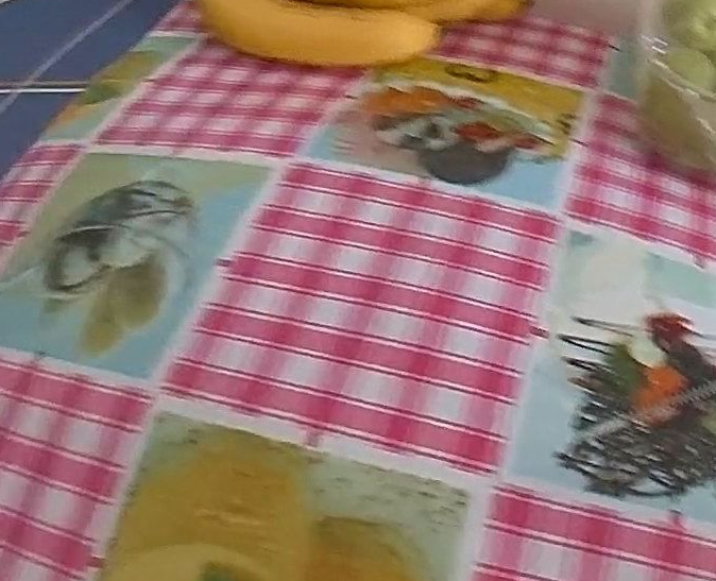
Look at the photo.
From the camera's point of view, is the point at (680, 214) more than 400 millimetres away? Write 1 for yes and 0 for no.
0
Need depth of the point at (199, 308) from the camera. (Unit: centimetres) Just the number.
25.5
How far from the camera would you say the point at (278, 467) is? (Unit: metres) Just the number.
0.209
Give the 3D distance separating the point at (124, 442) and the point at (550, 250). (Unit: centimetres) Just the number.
18.1
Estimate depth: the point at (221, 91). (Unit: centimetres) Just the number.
35.7
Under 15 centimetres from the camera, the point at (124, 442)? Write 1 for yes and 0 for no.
0
